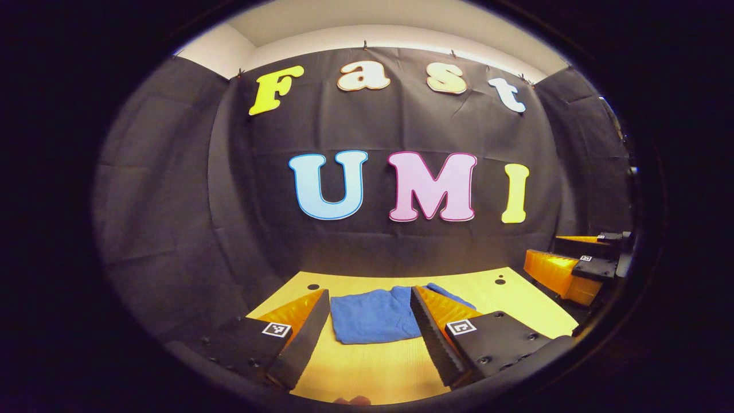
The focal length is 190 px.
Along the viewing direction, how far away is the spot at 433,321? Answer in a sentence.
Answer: Relative to the camera, the spot at 433,321 sits at a depth of 7.5 cm.
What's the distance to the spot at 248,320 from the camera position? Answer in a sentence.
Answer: In this image, the depth of the spot at 248,320 is roughly 6.2 cm.
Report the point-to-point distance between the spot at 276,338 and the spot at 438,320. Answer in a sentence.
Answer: The real-world distance between the spot at 276,338 and the spot at 438,320 is approximately 7.9 cm.
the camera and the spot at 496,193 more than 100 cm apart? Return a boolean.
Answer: False
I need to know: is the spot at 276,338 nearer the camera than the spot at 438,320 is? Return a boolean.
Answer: True
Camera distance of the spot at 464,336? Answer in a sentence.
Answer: Along the camera's viewing axis, the spot at 464,336 is 5.1 cm out.
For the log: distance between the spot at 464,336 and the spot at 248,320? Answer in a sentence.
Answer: The vector from the spot at 464,336 to the spot at 248,320 has a length of 10.1 cm.
